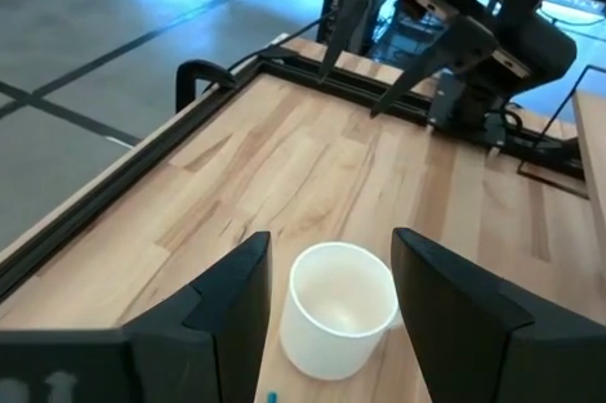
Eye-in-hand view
<question>Distance of the white mug @ (341,308) from the gripper fingertips?
1. 47.8 cm
2. 30.9 cm</question>
<answer>2.</answer>
